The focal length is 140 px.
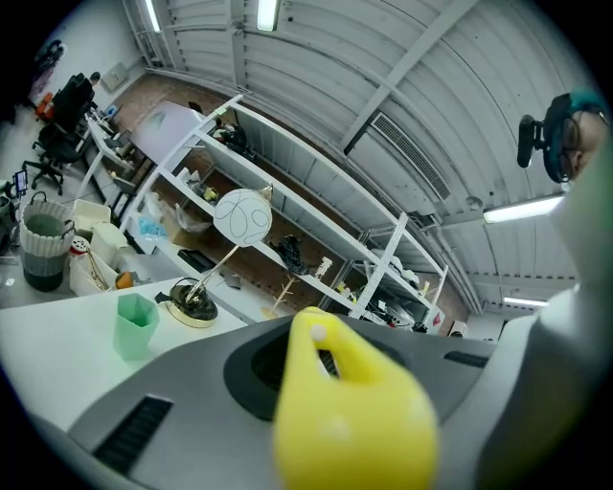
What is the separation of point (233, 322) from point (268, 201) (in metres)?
0.406

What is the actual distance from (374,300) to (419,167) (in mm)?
1528

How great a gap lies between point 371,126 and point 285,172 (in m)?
1.110

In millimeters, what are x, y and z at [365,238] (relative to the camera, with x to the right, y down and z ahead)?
(723, -63, 1793)

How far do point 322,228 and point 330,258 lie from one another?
1.788 feet

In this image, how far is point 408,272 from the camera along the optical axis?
1.407 metres

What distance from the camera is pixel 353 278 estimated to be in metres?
1.771

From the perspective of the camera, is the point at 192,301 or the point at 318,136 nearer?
the point at 192,301

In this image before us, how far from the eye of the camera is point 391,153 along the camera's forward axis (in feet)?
4.535

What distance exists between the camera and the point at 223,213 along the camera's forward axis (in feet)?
0.888

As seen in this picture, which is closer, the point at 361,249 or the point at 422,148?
the point at 361,249

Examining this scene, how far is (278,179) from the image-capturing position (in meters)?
1.644

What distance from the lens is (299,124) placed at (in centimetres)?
164.2

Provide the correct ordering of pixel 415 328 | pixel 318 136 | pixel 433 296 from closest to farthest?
pixel 415 328, pixel 433 296, pixel 318 136

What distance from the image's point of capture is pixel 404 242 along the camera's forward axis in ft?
4.599

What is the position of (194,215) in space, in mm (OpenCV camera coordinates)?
(-1298, -318, 1384)

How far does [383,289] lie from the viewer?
185.4 centimetres

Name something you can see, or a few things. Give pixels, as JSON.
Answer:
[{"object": "blurred yellow brush", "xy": [350, 407]}]
